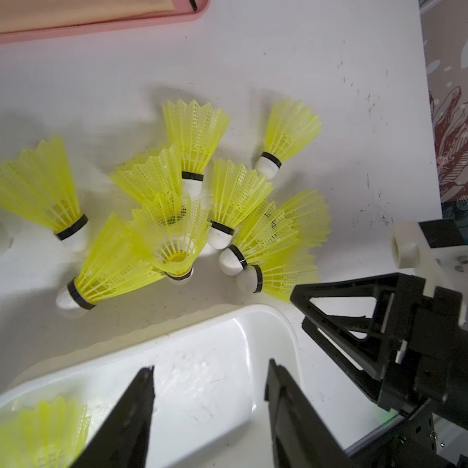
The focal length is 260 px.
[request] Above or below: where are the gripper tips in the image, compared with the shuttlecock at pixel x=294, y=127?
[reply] below
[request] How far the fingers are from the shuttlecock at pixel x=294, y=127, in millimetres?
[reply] 253 mm
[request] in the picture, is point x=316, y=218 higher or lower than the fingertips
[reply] higher
